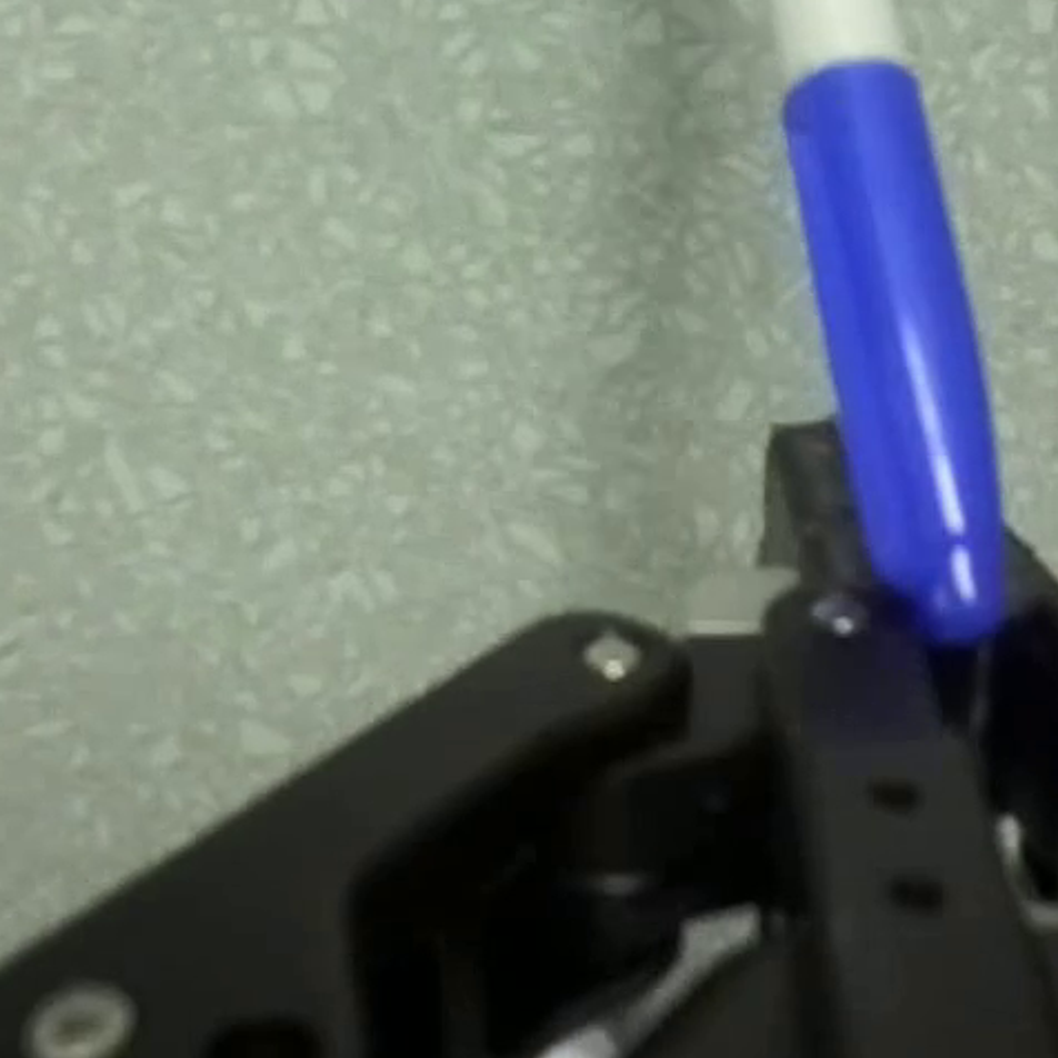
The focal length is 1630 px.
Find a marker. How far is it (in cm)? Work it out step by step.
Pixel: (881, 267)
Opposite edges: (784, 95), (907, 71)
Apparent size = √((907 - 784)² + (95 - 71)²) = 125 px
Actual size ≈ 1.1 cm
Distance from the camera = focal length · actual size / apparent size = 1630 · 1.1 / 125 = 14.3 cm
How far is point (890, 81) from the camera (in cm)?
15.0
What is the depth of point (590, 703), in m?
0.114
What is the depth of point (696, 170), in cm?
22.2
